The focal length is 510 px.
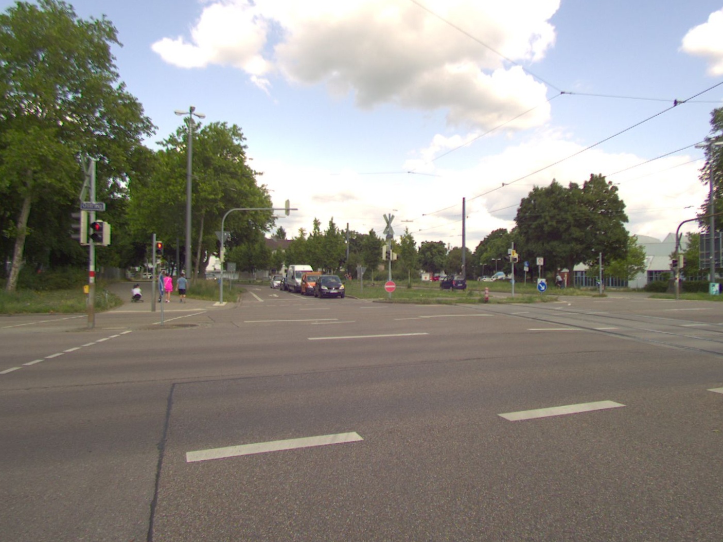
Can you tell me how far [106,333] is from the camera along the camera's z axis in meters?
12.8

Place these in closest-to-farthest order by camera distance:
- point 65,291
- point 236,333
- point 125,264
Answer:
point 236,333 → point 65,291 → point 125,264

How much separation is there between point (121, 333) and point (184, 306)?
575 inches

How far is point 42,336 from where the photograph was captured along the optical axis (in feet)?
39.9

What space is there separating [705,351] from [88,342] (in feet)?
40.5

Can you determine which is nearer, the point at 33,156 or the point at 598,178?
the point at 33,156

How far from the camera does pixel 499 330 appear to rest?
1328 centimetres

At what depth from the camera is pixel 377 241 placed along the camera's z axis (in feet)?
215

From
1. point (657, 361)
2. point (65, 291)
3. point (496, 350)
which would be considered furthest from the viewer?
point (65, 291)

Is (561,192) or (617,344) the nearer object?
(617,344)

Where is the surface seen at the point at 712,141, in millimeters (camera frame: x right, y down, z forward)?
(25995, -9370, 37743)

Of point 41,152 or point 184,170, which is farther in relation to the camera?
point 184,170

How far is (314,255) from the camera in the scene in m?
55.2

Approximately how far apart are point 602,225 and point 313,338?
166 feet

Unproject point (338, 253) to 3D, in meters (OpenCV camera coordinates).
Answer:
(-2.12, -1.63, 48.33)

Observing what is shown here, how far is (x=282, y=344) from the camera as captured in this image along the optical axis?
10.7 m

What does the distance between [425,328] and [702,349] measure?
621 cm

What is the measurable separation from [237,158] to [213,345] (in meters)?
31.5

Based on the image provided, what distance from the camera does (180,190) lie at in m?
36.3

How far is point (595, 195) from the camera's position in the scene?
57.2m

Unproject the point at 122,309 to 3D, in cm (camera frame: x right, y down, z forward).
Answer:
(-1093, 172, 2359)

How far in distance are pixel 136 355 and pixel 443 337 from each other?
6547 millimetres

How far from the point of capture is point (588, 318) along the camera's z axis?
59.4ft
